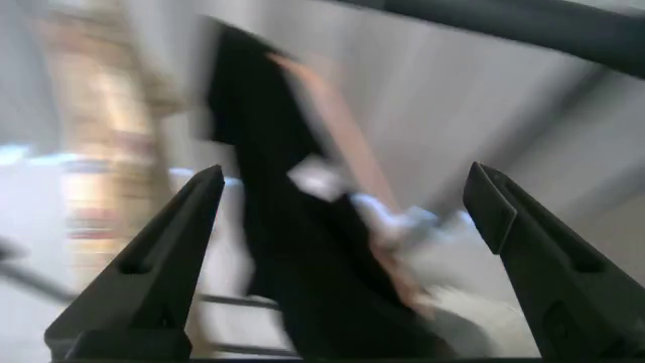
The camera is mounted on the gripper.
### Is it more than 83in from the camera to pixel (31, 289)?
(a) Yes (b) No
b

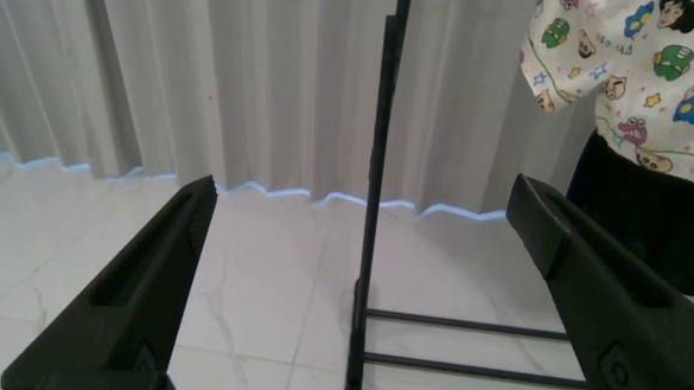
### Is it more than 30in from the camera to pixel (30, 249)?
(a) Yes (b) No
a

